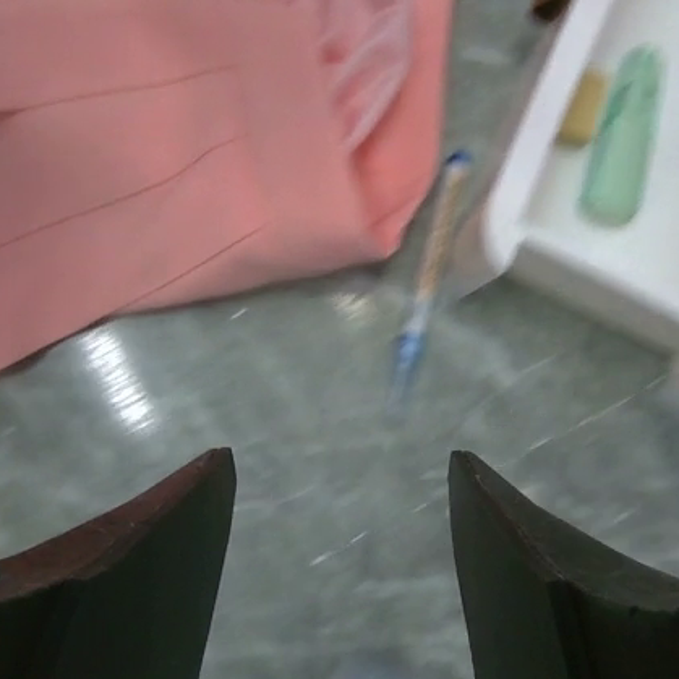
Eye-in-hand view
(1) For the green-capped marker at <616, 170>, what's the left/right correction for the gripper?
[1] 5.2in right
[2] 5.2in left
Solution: 1
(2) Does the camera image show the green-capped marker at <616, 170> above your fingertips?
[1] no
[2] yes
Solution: 2
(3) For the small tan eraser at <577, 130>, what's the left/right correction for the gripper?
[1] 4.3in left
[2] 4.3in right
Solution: 2
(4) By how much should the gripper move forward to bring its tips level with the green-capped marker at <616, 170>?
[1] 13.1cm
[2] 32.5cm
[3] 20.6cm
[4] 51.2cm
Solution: 3
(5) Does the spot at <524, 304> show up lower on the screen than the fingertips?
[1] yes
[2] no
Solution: 2
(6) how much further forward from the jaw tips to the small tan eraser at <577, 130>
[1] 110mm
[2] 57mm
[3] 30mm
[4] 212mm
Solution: 4
